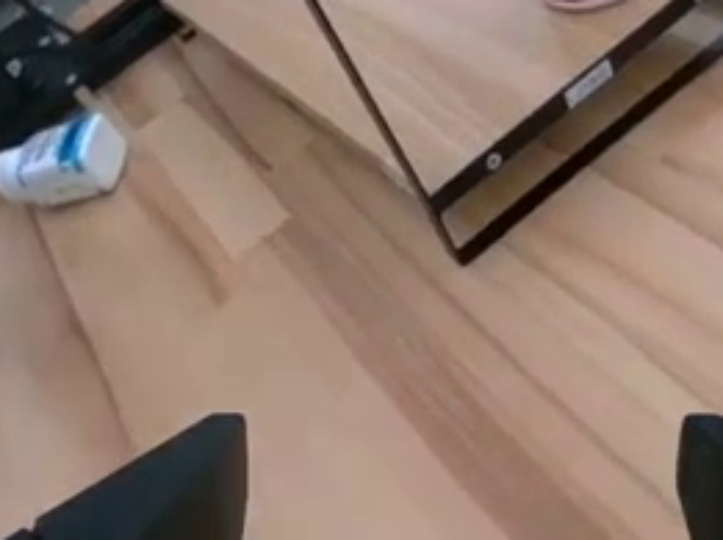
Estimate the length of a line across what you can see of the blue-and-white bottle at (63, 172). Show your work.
Real size: about 5.3 cm
Endpoints: (44, 131), (77, 201)
Size in the image = sqrt((77 - 44)^2 + (201 - 131)^2) = 77 px
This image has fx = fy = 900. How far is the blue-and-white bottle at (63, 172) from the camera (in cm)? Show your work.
Distance from the camera = focal length * real size / size in the image = 900 * 5.3 / 77 = 61.9 cm
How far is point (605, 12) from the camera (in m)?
0.429
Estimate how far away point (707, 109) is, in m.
0.426
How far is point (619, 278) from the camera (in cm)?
38.4
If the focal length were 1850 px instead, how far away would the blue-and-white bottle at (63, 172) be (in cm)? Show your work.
Distance from the camera = focal length * real size / size in the image = 1850 * 5.3 / 77 = 127.3 cm
